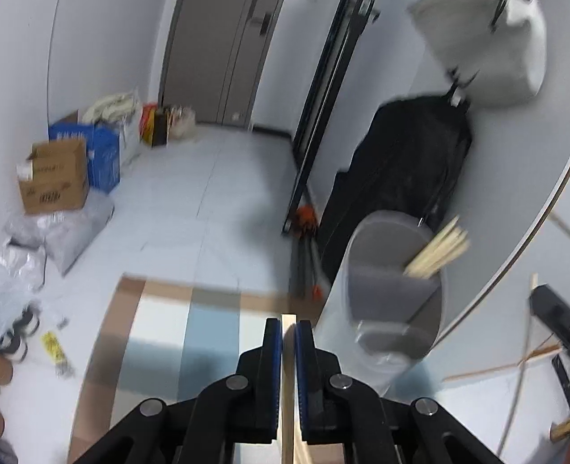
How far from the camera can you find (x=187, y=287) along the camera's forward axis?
0.339 meters

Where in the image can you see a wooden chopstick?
[287,404]

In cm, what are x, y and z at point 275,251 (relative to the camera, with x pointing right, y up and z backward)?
(-4.0, -7.7, -112.0)

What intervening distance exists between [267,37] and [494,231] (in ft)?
7.418

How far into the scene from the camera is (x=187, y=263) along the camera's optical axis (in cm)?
94.2

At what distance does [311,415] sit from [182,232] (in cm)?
109.6

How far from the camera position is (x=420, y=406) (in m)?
0.060

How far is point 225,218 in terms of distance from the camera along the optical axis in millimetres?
1217

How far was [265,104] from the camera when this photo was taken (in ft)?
7.375

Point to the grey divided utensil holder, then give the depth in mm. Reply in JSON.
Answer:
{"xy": [390, 296], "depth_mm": 243}

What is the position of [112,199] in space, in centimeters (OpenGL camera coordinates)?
(-80.6, 17.2, -111.1)

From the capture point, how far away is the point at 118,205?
42.82 inches

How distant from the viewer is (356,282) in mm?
229

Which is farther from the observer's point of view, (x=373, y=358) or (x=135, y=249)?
(x=135, y=249)

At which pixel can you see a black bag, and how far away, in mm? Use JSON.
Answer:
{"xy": [403, 171], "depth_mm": 425}

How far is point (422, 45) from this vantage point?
60.0 cm

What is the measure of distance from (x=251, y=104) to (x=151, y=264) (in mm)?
1838

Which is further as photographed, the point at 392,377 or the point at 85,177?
the point at 85,177

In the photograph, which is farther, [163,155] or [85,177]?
[163,155]

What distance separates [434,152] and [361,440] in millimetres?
441

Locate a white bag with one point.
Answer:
(488, 32)

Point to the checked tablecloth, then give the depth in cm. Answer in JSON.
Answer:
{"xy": [161, 350], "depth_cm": 25.7}
